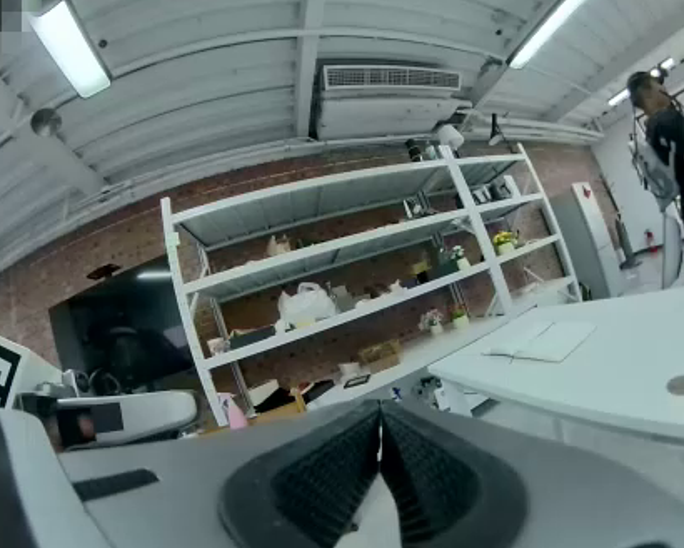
* **estimated 3D distance, the notebook seen at x=544, y=339 to the surface at x=314, y=84:** 2.38 m
* **the surface at x=556, y=206 z-depth:** 2.38 m
* **the surface at x=239, y=279 camera depth:** 1.48 m
